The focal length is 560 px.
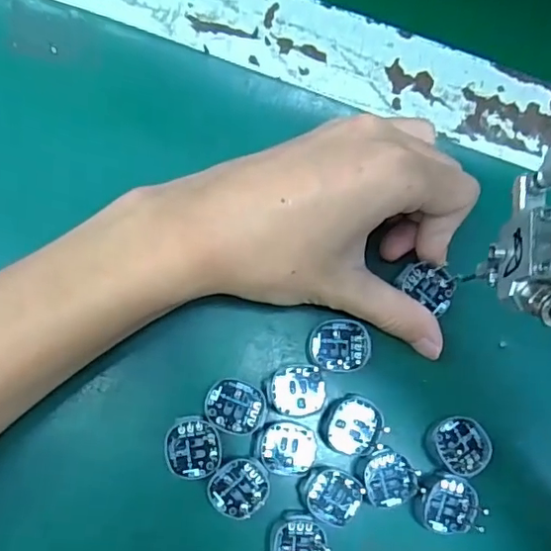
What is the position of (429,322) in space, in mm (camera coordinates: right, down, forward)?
(72, 23, 261)

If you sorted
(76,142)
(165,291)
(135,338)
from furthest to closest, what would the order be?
(76,142) → (135,338) → (165,291)

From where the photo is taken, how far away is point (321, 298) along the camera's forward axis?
24.6cm

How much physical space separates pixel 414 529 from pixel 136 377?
5.92 inches

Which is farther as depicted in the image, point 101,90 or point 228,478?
point 101,90

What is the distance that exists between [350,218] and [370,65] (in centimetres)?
11.2

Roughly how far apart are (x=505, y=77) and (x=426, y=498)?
21.9 cm

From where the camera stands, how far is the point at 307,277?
236 millimetres

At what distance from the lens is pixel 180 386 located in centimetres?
24.5

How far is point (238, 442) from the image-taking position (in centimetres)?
24.6

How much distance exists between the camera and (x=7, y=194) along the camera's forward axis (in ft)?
0.886

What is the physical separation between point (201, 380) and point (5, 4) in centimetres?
19.2

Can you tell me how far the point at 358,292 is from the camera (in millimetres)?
250

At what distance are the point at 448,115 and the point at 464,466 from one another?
0.177m

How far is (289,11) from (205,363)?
0.592ft

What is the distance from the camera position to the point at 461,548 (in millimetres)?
255

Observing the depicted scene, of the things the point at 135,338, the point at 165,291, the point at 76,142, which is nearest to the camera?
the point at 165,291

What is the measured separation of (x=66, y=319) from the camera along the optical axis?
204 mm

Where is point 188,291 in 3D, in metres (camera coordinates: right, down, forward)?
(-0.035, 0.008, 0.225)

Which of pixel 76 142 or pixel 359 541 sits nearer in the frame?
pixel 359 541

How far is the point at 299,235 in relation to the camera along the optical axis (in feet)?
0.745

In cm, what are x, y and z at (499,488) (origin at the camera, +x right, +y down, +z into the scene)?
(11.3, 10.7, 26.7)

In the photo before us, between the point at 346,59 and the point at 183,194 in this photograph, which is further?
the point at 346,59
